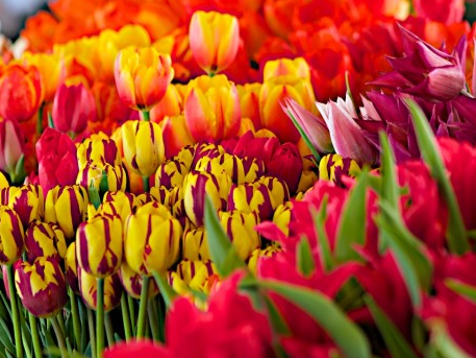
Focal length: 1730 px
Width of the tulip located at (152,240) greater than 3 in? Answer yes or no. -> no
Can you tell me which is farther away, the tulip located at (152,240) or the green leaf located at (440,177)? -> tulip
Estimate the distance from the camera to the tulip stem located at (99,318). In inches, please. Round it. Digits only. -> 48
